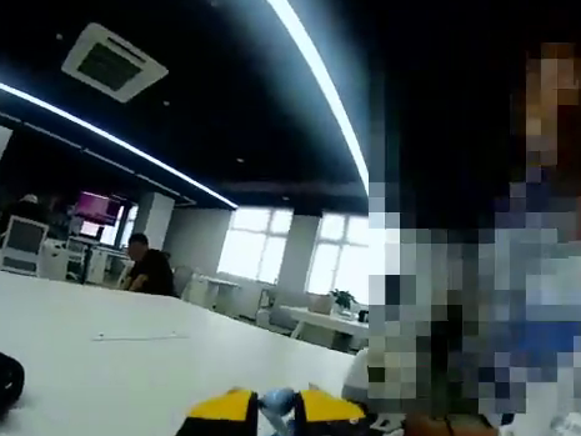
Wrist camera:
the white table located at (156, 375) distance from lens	33 cm
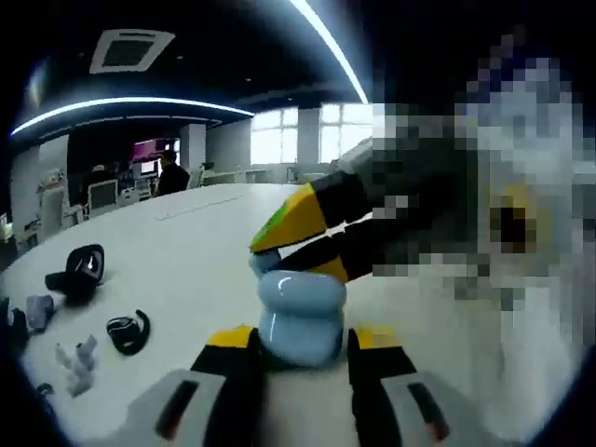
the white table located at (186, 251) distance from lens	24 cm
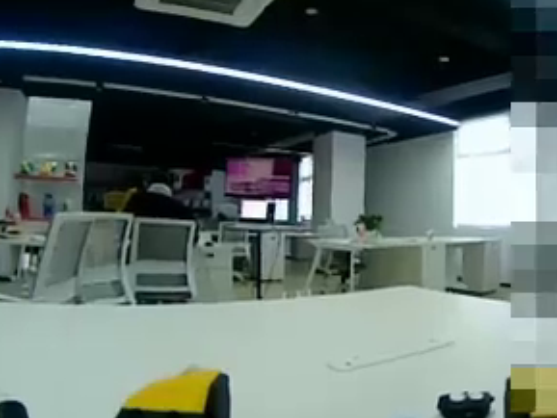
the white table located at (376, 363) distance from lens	69 cm
